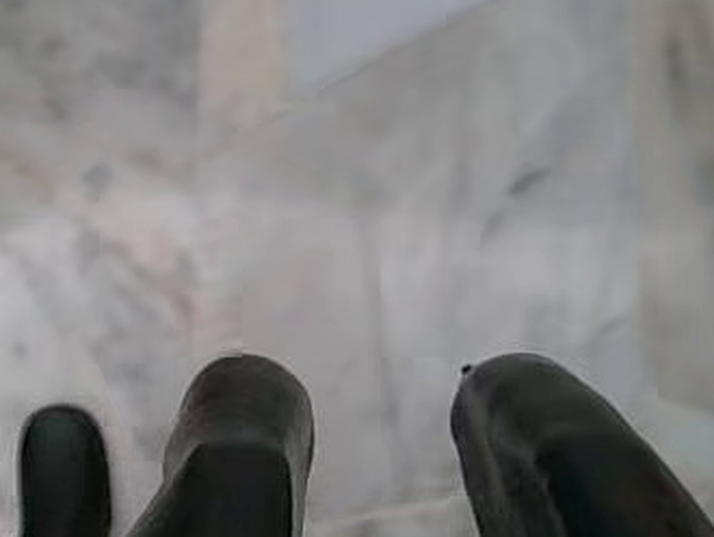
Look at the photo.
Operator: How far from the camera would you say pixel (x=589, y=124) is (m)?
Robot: 0.657 m
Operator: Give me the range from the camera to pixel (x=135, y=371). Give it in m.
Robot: 0.647 m
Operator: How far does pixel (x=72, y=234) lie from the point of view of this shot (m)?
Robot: 0.661 m
